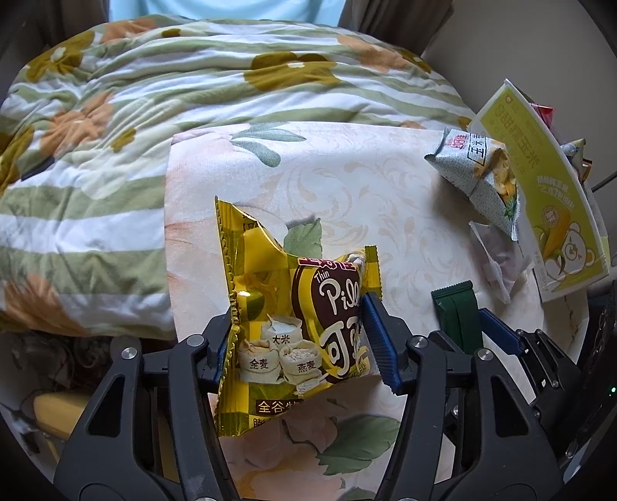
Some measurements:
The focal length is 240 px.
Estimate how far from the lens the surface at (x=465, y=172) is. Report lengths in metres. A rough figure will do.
0.18 m or so.
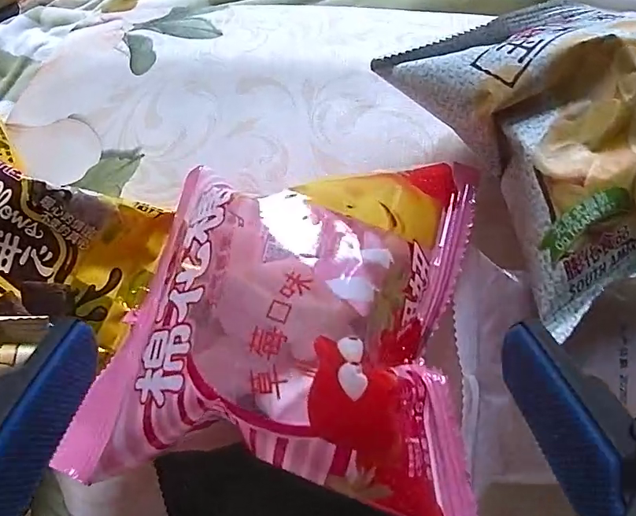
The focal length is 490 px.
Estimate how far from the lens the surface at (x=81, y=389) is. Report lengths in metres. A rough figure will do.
0.10 m or so.
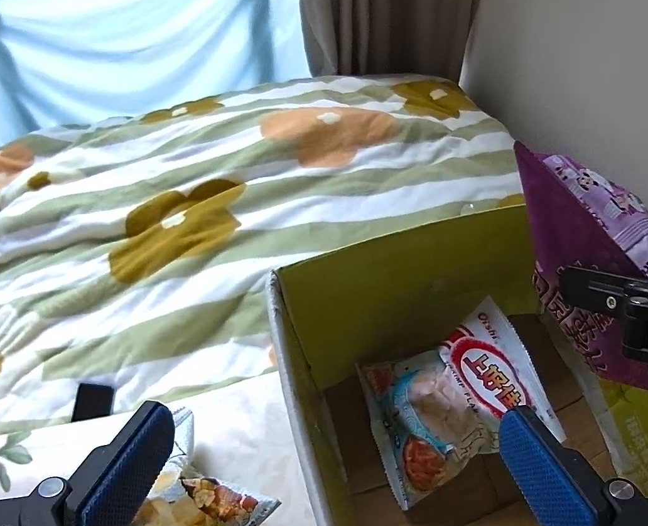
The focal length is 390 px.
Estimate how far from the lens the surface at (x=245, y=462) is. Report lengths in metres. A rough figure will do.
0.27 m or so.
